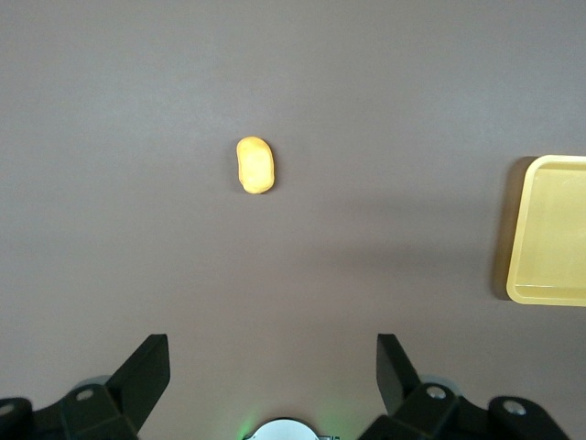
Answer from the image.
The longest visible dimension of the potato is 9.1 centimetres.
The distance from the tray @ (549, 228) to the potato @ (255, 164) is 52.2 centimetres.
The breadth of the potato is about 6.0 centimetres.
